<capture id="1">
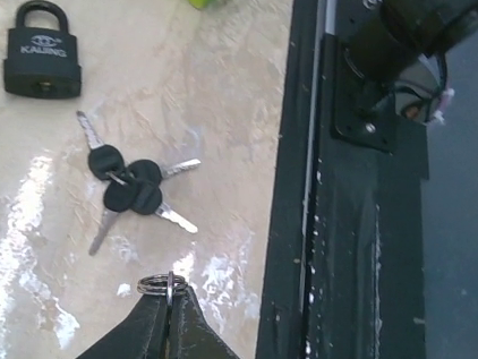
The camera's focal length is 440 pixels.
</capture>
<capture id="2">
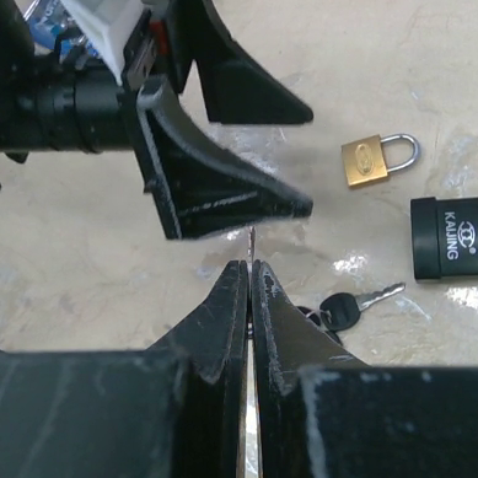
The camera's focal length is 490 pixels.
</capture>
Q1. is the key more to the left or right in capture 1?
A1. left

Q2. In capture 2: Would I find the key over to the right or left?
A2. right

